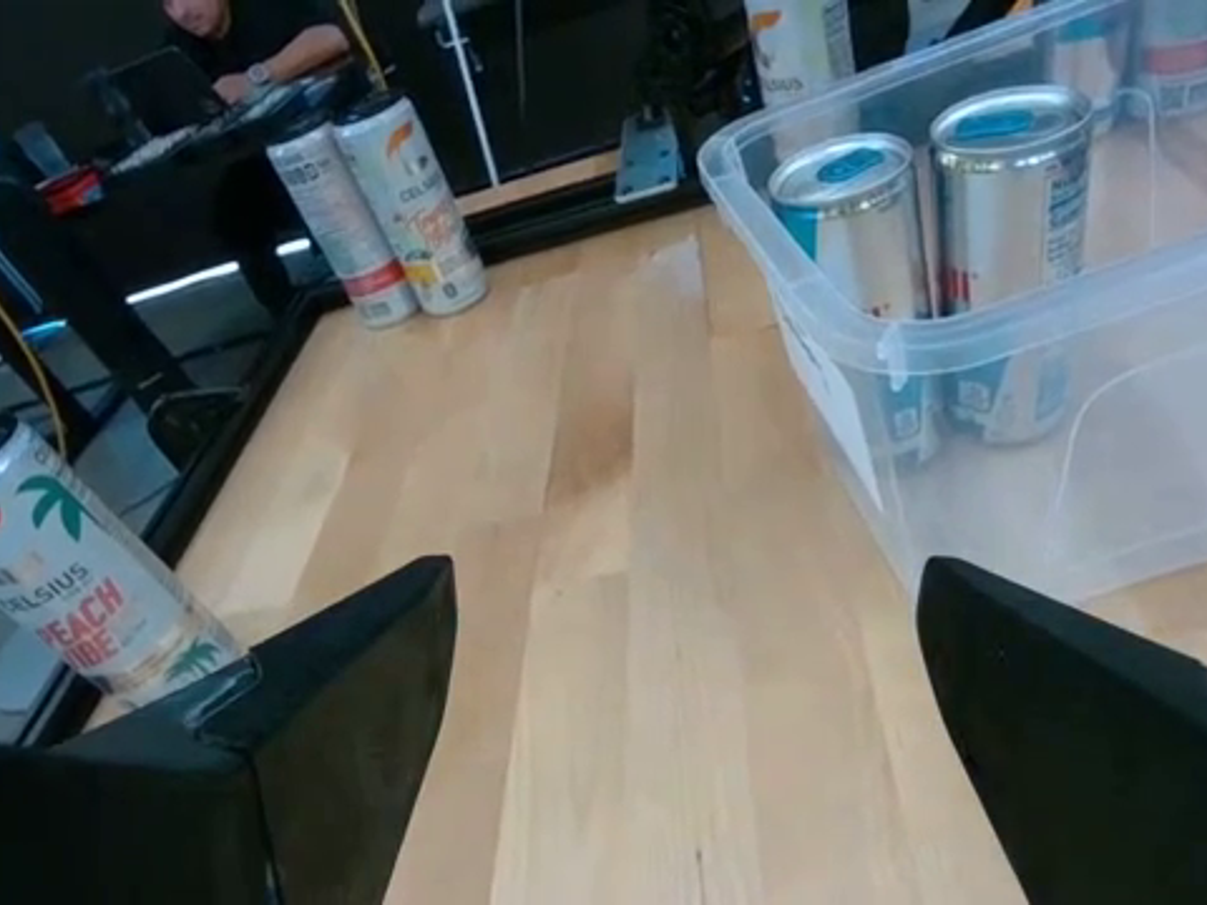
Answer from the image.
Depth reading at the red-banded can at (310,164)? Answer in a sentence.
It's 55.9 cm away.
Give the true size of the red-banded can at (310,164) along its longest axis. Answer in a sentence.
I'd say 15.3 cm.
